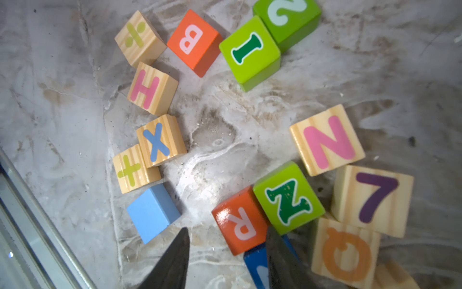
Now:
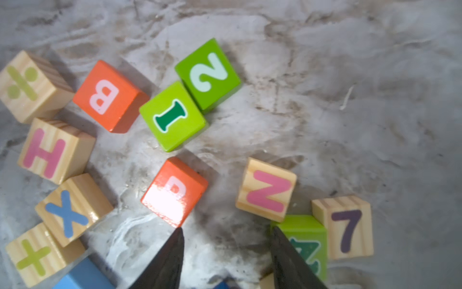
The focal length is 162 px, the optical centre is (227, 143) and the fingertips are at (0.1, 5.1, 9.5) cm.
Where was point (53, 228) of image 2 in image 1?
[144, 150]
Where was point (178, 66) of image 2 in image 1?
[257, 4]
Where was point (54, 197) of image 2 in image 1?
[151, 126]
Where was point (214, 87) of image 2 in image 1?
[291, 19]
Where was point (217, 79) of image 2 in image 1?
[295, 12]
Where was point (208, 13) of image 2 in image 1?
out of view
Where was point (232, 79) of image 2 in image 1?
[311, 10]
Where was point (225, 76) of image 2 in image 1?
[303, 7]
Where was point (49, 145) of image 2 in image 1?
[148, 82]
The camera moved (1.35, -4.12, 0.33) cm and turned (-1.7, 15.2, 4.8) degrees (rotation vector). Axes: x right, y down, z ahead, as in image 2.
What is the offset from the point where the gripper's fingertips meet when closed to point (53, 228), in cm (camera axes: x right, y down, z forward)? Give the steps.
In image 1: (144, 150)
Lens distortion: small
Without the rotation = (144, 150) rotated by (1.7, -15.2, -4.8) degrees = (81, 156)
Shift in y = 156 - 228 = -72 px
Pixels from centre = 156 - 143 = 13 px
Depth = (focal length · move down - pixels from centre · move ahead) / shift = (162 · (-4.12) - 13 · 0.33) / (-72) = (-667.44 - 4.29) / (-72) = -671.73 / (-72) = 9.3 cm
Right of the camera ≈ -10.0 cm
Down from the camera ≈ 4.6 cm
Offset = (right, down, depth) - fingertips = (-10.0, 4.6, 9.3) - (0.1, 5.1, 9.5) = (-10.1, -0.5, -0.2) cm
Between the fingers? no
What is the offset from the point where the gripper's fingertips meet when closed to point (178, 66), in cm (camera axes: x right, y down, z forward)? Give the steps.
In image 1: (257, 4)
Lens distortion: small
Without the rotation = (257, 4) rotated by (1.7, -15.2, -4.8) degrees = (202, -4)
Shift in y = -4 - 66 = -70 px
Pixels from centre = -4 - 143 = -147 px
Depth = (focal length · move down - pixels from centre · move ahead) / shift = (162 · (-4.12) - (-147) · 0.33) / (-70) = (-667.44 - (-48.51)) / (-70) = -618.93 / (-70) = 8.8 cm
Right of the camera ≈ -2.7 cm
Down from the camera ≈ -3.9 cm
Offset = (right, down, depth) - fingertips = (-2.7, -3.9, 8.8) - (0.1, 5.1, 9.5) = (-2.8, -9.0, -0.7) cm
Between the fingers? no
